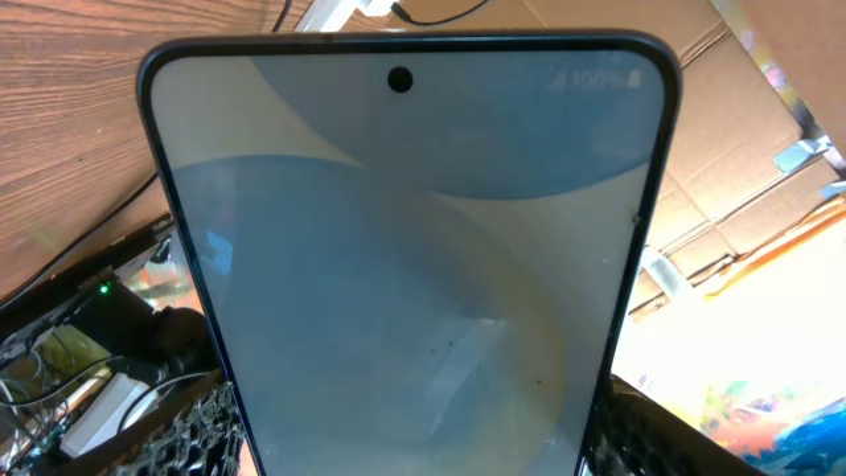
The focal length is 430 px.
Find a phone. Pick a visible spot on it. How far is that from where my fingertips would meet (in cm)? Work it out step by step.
Where the fingertips would meet: pixel (420, 390), depth ≈ 9.5 cm
Phone: pixel (411, 265), depth ≈ 7.1 cm
Forward = object depth − fingertip depth = 7.1 − 9.5 = -2.4 cm
Right of the fingertips ≈ -0.1 cm
Down from the fingertips ≈ -2.9 cm
Straight-line distance = √(forward² + right² + down²) = √((-2.4)² + (-0.1)² + (-2.9)²) = 3.8 cm
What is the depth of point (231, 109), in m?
0.061
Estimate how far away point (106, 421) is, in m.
0.487
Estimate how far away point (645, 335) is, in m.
1.052
